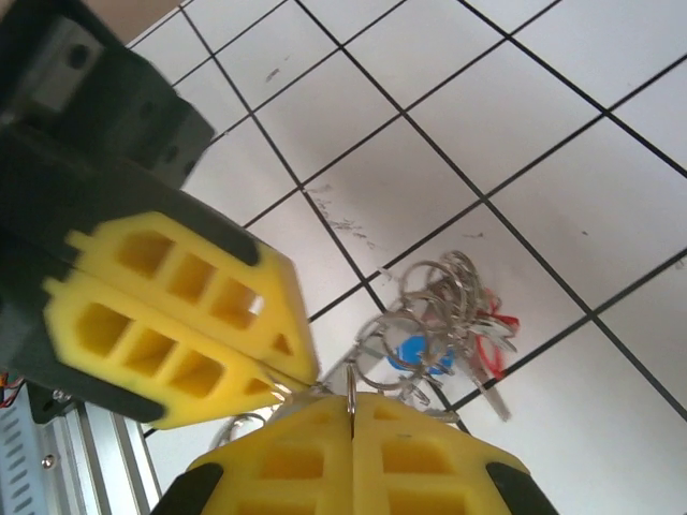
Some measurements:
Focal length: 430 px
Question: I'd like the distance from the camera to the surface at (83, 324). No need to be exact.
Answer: 4 in.

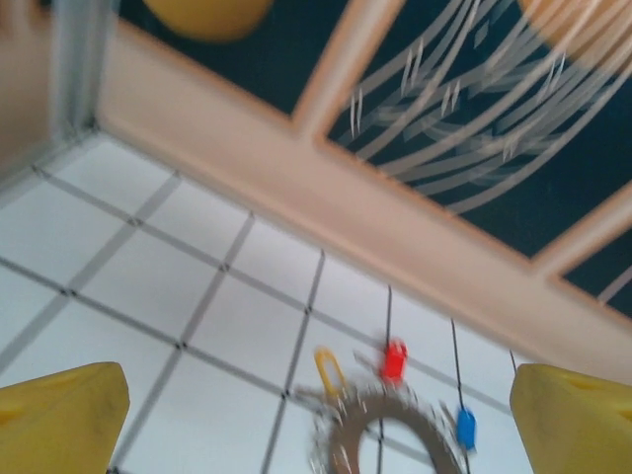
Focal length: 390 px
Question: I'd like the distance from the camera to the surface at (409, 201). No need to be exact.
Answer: 19 in.

